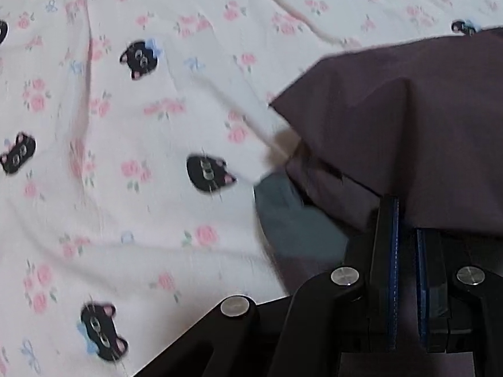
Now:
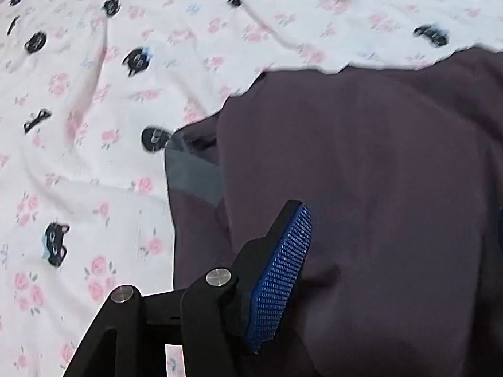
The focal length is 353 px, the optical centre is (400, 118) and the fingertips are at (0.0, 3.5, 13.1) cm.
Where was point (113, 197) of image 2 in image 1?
[172, 263]
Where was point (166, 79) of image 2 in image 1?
[189, 84]
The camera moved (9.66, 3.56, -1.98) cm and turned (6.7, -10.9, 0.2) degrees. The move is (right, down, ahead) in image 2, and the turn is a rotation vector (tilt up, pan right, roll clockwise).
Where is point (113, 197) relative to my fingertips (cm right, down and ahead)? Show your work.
Same point in image 1: (172, 263)
Lens distortion: too large to triangulate
Estimated depth ≈ 16.0 cm
Right of the camera ≈ -17.7 cm
Down from the camera ≈ 4.9 cm
From the fingertips = (right, down, depth) − fingertips = (-17.7, 4.9, 16.0) − (0.0, 3.5, 13.1) = (-17.7, 1.4, 2.9) cm
Between the fingers? no
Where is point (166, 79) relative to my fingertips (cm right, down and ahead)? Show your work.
Same point in image 1: (189, 84)
Lens distortion: too large to triangulate
Estimated depth ≈ 24.6 cm
Right of the camera ≈ -19.5 cm
Down from the camera ≈ -3.2 cm
From the fingertips = (right, down, depth) − fingertips = (-19.5, -3.2, 24.6) − (0.0, 3.5, 13.1) = (-19.5, -6.7, 11.5) cm
Between the fingers? no
